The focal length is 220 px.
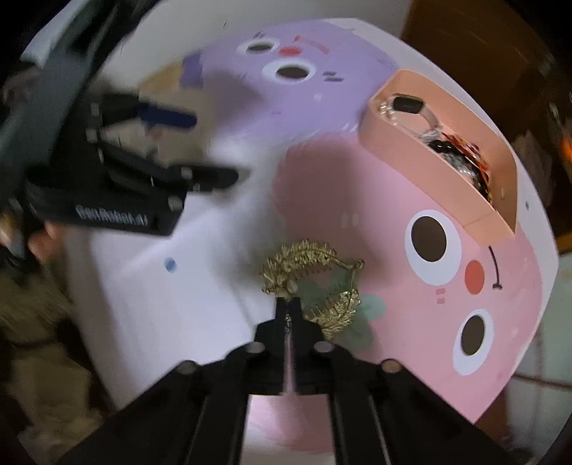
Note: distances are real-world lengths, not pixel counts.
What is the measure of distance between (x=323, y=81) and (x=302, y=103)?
0.175ft

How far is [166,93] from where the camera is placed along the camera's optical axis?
0.695ft

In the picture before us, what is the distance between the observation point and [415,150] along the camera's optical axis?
0.458 feet

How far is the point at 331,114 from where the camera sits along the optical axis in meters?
0.191

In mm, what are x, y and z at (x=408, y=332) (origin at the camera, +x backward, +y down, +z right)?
(-147, 70, 99)

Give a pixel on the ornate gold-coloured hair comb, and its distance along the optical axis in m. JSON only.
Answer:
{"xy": [315, 282], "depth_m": 0.157}

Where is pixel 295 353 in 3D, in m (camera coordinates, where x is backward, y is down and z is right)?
(-0.080, 0.043, 0.003)

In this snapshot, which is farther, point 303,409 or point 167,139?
point 167,139

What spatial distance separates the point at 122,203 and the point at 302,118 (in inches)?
7.18

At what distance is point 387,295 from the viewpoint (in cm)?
15.4

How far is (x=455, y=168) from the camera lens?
0.165 m

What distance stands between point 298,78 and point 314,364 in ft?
0.914

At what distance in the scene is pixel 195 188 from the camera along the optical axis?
0.117 m

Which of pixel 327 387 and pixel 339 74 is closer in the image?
pixel 327 387

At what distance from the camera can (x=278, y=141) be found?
0.184 meters

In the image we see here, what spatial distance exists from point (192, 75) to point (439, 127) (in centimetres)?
32.2

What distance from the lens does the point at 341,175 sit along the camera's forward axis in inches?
6.91

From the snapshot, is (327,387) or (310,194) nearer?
(327,387)
